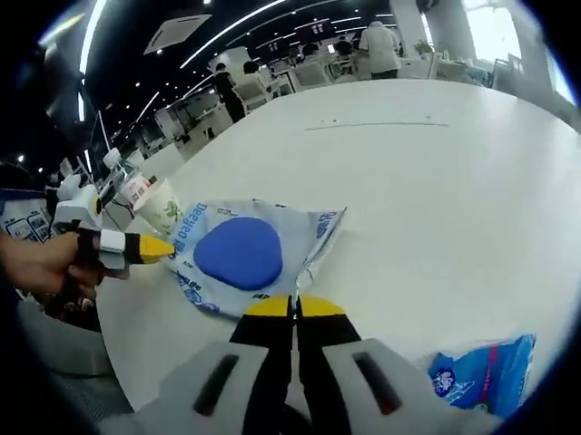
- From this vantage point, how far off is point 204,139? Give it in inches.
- roughly 163.7 inches
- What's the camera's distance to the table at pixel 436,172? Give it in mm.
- roughly 175 millimetres
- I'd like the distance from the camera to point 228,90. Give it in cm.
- roughly 274.2 centimetres
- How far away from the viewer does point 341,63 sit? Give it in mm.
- roughly 1959 millimetres
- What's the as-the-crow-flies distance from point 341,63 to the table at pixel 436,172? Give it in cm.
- roughly 272.1 centimetres
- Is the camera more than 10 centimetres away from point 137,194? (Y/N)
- Y
